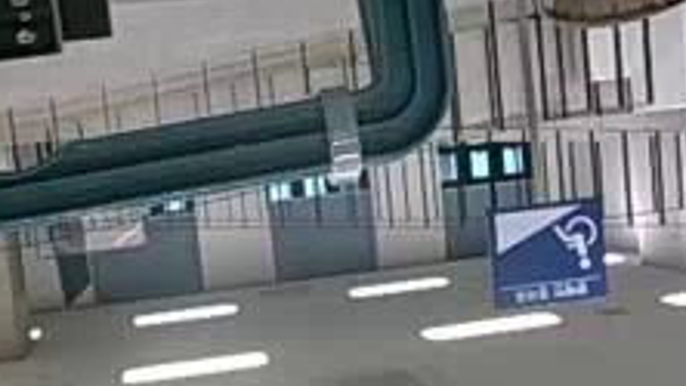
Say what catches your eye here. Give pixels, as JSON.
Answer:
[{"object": "crate", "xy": [186, 149]}]

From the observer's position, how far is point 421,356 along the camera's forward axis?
5345 millimetres

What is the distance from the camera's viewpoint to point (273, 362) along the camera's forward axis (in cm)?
552.7

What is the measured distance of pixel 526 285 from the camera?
392.5cm

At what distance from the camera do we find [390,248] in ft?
27.766

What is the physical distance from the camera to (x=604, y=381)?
15.055 feet

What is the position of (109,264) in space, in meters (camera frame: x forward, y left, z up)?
(7.625, 2.771, -0.847)

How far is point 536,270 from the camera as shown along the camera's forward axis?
3941mm

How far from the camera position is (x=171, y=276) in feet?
25.745

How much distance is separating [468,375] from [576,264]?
1.314 m

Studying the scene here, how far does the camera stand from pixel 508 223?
153.46 inches

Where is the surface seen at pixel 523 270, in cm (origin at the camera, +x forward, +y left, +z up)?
(392.1, -97.5, -43.6)
